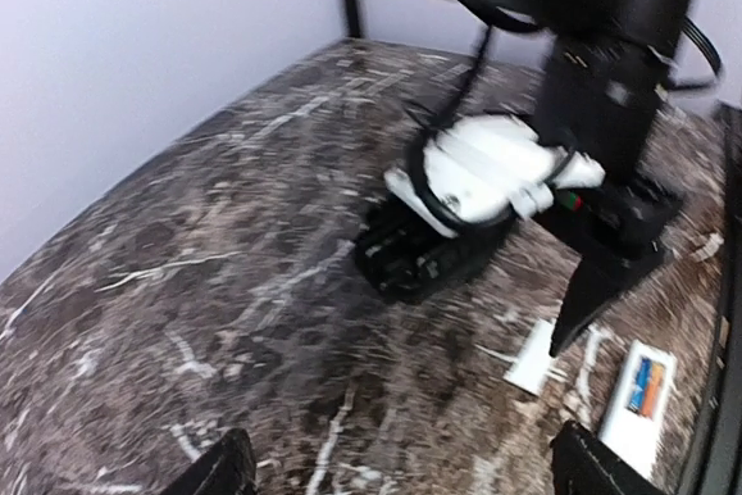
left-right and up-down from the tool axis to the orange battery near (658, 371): 18.4 cm to the right, then 11.9 cm down
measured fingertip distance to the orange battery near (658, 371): 25.7 cm
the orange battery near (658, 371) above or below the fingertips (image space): above
